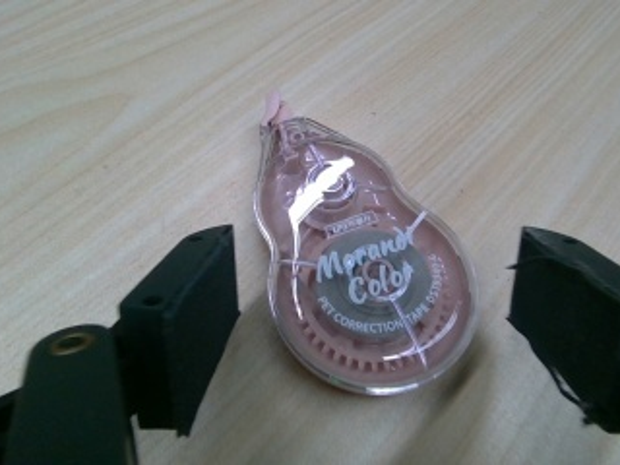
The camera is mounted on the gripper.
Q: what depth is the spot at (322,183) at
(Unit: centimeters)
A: 11.4cm
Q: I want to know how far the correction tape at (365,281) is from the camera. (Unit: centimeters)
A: 10.0cm
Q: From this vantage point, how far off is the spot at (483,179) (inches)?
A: 5.4in
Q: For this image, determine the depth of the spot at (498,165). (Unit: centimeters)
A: 13.9cm
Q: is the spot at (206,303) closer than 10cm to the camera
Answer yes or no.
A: yes
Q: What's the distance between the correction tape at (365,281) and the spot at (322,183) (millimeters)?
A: 31mm
